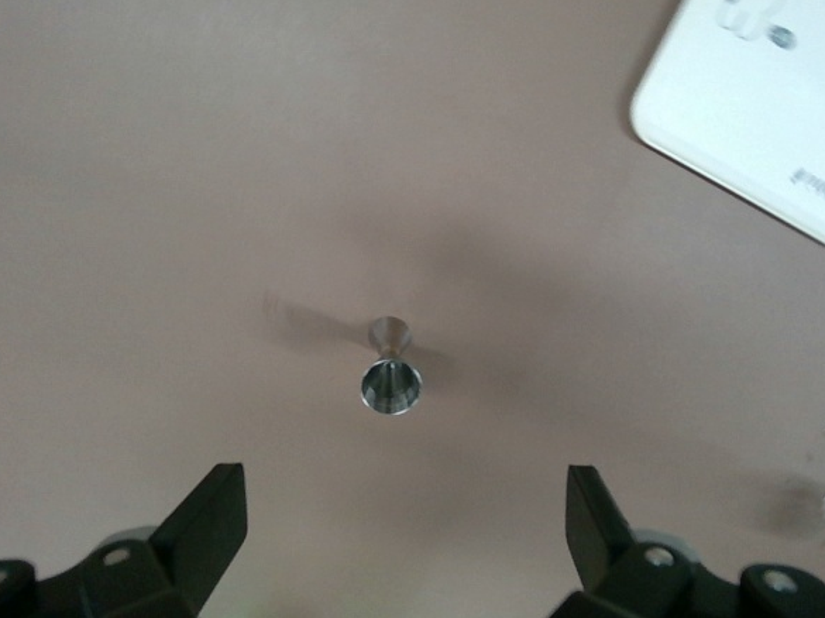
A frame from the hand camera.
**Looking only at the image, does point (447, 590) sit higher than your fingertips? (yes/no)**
No.

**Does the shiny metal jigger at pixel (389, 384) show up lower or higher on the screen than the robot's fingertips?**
Higher.

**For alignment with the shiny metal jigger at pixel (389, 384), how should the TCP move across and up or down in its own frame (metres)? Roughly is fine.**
0.03m left, 0.04m down.

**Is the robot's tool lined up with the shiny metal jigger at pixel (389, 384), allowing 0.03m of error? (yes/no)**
No.

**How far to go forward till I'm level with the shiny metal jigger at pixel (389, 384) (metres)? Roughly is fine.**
Roughly 0.28m.

